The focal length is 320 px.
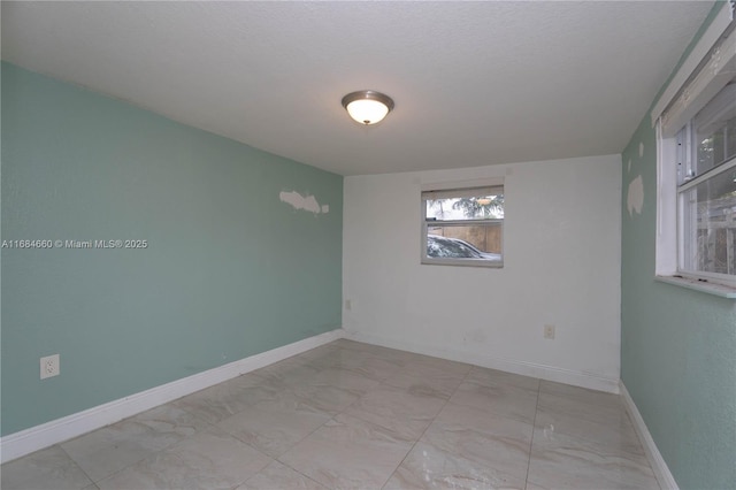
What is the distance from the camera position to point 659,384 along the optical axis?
1.85 metres

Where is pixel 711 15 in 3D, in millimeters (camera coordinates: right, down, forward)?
(1308, -874, 1235)

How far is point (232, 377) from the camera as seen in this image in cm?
298

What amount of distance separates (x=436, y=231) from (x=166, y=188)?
2771 millimetres

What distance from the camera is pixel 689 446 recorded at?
1448 millimetres

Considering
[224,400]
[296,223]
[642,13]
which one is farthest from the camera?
[296,223]

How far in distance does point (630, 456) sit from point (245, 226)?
3323 millimetres

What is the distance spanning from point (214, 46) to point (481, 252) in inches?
120

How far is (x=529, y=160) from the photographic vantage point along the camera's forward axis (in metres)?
3.27

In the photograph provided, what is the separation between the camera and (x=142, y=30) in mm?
1441

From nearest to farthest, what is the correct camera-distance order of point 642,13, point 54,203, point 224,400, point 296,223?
point 642,13, point 54,203, point 224,400, point 296,223

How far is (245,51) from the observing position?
5.16 feet

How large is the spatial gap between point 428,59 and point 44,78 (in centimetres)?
219

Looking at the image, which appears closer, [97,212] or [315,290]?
[97,212]

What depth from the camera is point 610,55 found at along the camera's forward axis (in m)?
1.54

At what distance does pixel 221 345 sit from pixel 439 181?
9.32 ft

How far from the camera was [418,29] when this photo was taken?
1388mm

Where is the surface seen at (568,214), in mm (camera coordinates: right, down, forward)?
(1941, -295, 3135)

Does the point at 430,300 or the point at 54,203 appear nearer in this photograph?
the point at 54,203

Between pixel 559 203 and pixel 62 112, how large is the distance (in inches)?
155

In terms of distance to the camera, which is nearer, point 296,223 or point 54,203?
point 54,203

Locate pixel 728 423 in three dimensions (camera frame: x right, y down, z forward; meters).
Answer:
(1.27, 0.63, 1.14)

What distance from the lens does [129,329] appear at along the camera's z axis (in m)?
2.28
